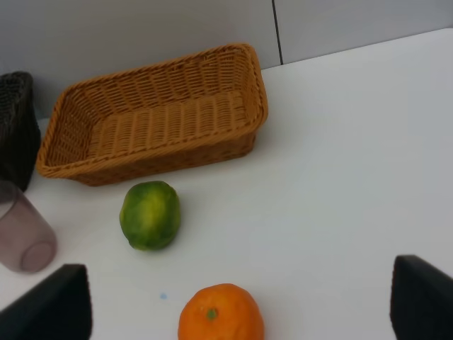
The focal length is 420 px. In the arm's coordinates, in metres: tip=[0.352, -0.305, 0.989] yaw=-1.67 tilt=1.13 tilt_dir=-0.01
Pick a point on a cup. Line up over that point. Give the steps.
Cup: pixel (25, 238)
Spot straight below the gripper: below the picture
Gap right in the picture ≈ -0.236 m
Gap up in the picture ≈ 0.171 m
Picture right, in the arm's axes = (cos(yaw), sin(yaw)) = (cos(-1.67), sin(-1.67)) = (-0.099, -0.995)
Picture up, in the arm's axes = (-sin(yaw), cos(yaw)) = (0.995, -0.099)
Move = gap right * picture right + gap up * picture up = -0.236 * (-0.099, -0.995) + 0.171 * (0.995, -0.099) = (0.194, 0.218) m
Goal = tip + move = (0.352, -0.305) + (0.194, 0.218) = (0.546, -0.087) m
Distance to move = sqrt(0.194^2 + 0.218^2) = 0.292 m
Lined up before moving (within 0.02 m)? 0.292 >= 0.02, so no
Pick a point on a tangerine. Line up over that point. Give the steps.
Tangerine: pixel (219, 314)
Spot straight below the gripper: below the picture
Gap right in the picture ≈ -0.045 m
Gap up in the picture ≈ 0.073 m
Picture right, in the arm's axes = (cos(yaw), sin(yaw)) = (cos(-1.67), sin(-1.67)) = (-0.099, -0.995)
Picture up, in the arm's axes = (-sin(yaw), cos(yaw)) = (0.995, -0.099)
Move = gap right * picture right + gap up * picture up = -0.045 * (-0.099, -0.995) + 0.073 * (0.995, -0.099) = (0.077, 0.038) m
Goal = tip + move = (0.352, -0.305) + (0.077, 0.038) = (0.429, -0.267) m
Distance to move = sqrt(0.077^2 + 0.038^2) = 0.086 m
Lined up before moving (within 0.02 m)? 0.086 >= 0.02, so no
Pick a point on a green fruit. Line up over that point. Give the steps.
Green fruit: pixel (149, 215)
Spot straight below the gripper: below the picture
Gap right in the picture ≈ -0.116 m
Gap up in the picture ≈ 0.181 m
Picture right, in the arm's axes = (cos(yaw), sin(yaw)) = (cos(-1.67), sin(-1.67)) = (-0.099, -0.995)
Picture up, in the arm's axes = (-sin(yaw), cos(yaw)) = (0.995, -0.099)
Move = gap right * picture right + gap up * picture up = -0.116 * (-0.099, -0.995) + 0.181 * (0.995, -0.099) = (0.192, 0.098) m
Goal = tip + move = (0.352, -0.305) + (0.192, 0.098) = (0.544, -0.207) m
Distance to move = sqrt(0.192^2 + 0.098^2) = 0.216 m
Lined up before moving (within 0.02 m)? 0.216 >= 0.02, so no
